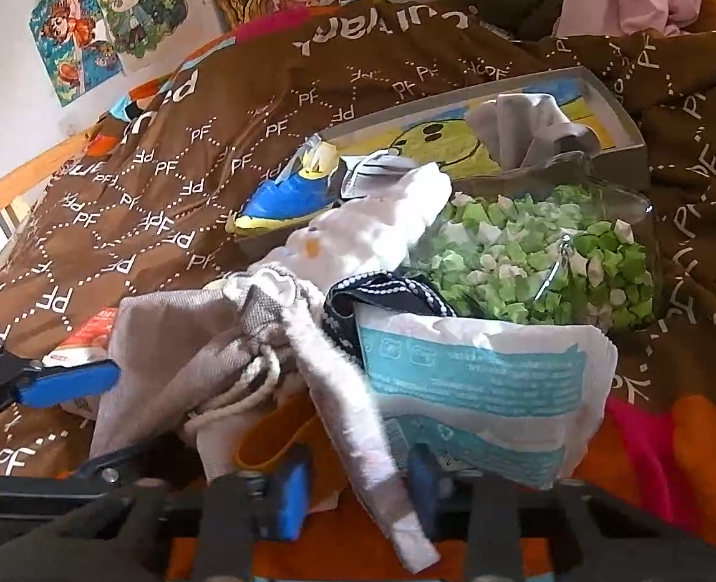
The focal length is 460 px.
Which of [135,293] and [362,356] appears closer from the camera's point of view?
[362,356]

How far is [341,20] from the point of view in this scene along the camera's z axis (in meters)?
0.704

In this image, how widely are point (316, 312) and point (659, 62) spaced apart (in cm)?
35.2

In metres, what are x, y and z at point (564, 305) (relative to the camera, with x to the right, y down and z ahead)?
(0.096, 0.005, 0.201)

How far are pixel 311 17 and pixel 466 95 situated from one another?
1.355ft

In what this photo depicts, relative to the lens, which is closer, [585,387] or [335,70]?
[585,387]

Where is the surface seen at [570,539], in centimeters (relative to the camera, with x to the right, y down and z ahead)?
(3.7, 4.1, 6.4)

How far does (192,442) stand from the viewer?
0.194 meters

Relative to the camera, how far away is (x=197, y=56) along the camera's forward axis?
807 mm

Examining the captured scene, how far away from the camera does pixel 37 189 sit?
80.1 cm

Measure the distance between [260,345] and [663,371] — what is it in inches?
7.15

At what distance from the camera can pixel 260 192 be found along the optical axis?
1.571 ft

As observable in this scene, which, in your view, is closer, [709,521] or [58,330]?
[709,521]

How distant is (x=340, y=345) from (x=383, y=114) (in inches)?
17.81

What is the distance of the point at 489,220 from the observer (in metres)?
0.258

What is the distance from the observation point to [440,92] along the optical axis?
564 millimetres

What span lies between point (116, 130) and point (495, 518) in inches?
45.83

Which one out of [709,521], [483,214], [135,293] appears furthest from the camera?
[135,293]

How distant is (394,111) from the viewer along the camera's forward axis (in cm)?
55.7

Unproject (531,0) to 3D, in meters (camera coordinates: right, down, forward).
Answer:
(0.293, -0.513, 0.647)

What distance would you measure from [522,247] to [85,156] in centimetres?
100.2

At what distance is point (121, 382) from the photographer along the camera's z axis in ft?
0.748

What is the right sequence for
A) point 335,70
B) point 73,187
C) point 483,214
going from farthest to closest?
point 73,187
point 335,70
point 483,214
